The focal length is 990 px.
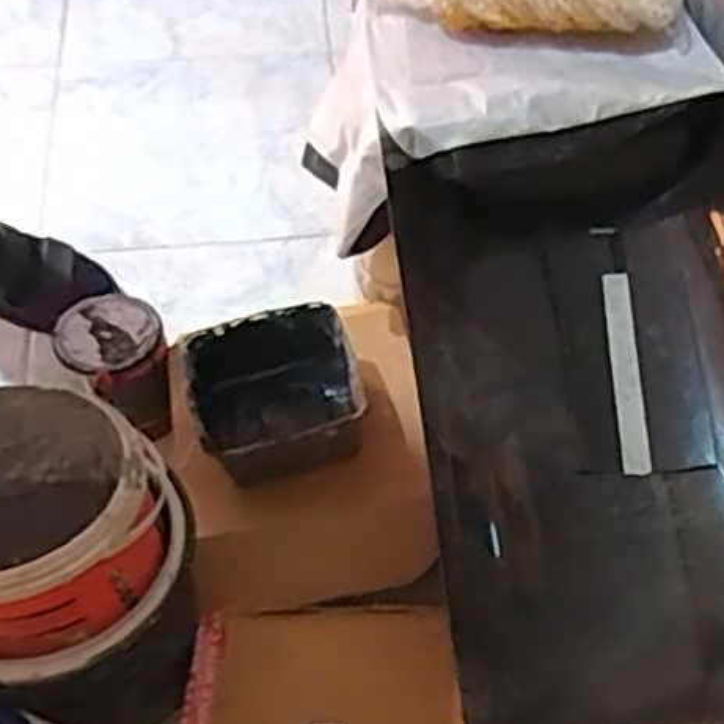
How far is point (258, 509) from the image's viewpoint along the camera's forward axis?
97.6 cm

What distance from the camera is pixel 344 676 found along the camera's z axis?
0.88 meters

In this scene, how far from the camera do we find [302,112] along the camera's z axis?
4.962ft

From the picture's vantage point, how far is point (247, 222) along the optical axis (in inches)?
54.79

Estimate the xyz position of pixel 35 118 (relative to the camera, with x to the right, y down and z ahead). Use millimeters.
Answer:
(-450, -333, 1534)

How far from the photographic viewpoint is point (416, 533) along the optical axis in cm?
96.3

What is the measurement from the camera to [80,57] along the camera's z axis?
1617 mm

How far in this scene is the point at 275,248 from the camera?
1.35 meters

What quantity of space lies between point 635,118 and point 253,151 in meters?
0.66

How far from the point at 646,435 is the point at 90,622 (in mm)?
491

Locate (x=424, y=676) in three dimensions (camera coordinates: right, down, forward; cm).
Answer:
(5.6, 28.7, 87.6)

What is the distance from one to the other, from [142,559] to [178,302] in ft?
1.87

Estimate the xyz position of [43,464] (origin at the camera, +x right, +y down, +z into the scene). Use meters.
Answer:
(-0.267, 0.091, 0.885)

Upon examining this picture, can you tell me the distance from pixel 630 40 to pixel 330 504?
22.48 inches

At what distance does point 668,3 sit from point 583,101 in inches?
5.75

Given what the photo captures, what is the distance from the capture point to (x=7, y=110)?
1533 millimetres

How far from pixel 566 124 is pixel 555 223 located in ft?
0.30

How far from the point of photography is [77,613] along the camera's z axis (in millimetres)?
751
